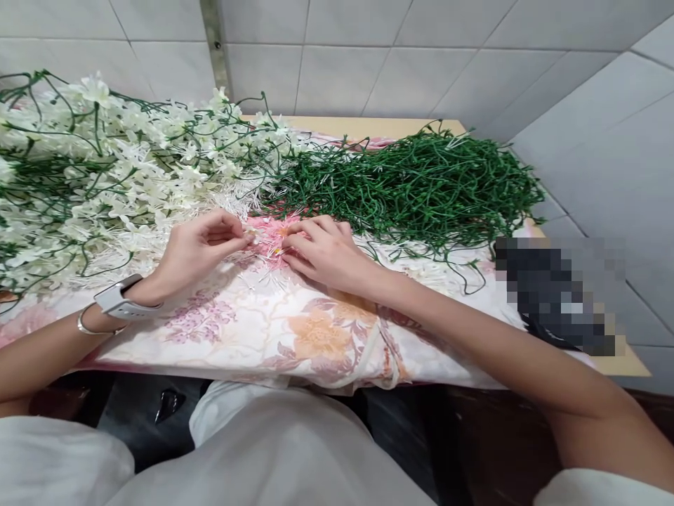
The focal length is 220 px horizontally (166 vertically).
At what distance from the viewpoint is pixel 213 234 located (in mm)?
209

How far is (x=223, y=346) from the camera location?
0.209m

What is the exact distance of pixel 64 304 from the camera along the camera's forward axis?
0.175 meters

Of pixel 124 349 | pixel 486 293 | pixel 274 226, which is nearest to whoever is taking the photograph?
pixel 124 349

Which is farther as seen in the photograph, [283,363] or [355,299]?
[355,299]

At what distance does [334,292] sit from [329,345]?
7.5 cm

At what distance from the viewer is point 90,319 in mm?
137

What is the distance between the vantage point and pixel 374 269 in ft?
0.793

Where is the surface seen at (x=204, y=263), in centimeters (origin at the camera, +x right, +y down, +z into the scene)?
(-12.0, 1.2, 17.7)

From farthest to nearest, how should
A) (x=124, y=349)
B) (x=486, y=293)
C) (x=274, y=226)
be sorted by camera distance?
(x=486, y=293) > (x=274, y=226) > (x=124, y=349)

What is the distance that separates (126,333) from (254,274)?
0.164m

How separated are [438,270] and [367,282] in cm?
12.0

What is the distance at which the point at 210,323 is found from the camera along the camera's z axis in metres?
0.216

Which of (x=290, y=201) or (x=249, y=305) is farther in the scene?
(x=290, y=201)

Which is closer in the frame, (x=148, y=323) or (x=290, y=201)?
(x=148, y=323)

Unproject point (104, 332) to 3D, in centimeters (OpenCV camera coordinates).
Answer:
(-20.9, 9.7, 15.0)

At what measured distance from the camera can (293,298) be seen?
257 mm

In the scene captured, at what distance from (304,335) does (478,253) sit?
27.6 centimetres

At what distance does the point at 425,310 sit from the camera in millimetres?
243

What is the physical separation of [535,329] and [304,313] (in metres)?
0.248

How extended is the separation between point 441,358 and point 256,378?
27.9 centimetres

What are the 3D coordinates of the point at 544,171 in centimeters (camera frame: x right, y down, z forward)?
(42.1, -23.1, 62.9)

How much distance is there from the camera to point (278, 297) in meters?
0.253
